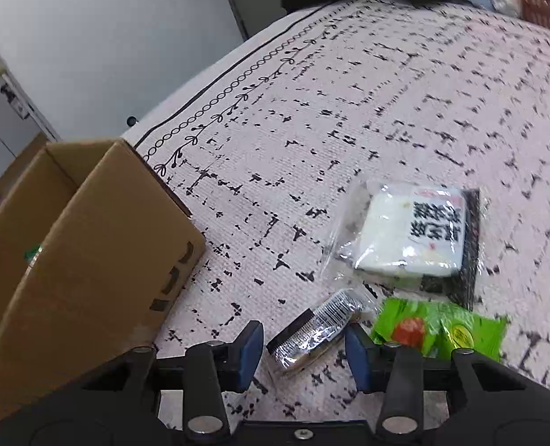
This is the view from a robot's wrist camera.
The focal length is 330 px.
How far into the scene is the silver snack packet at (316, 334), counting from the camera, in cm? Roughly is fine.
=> Around 14 centimetres.
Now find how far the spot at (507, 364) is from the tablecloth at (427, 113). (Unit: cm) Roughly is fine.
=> Around 18 centimetres.
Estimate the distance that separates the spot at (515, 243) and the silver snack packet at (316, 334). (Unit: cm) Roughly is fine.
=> Around 11 centimetres.
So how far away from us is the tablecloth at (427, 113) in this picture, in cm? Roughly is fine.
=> Around 22 centimetres.
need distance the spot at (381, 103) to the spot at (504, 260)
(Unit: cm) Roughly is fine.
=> Around 15 centimetres.
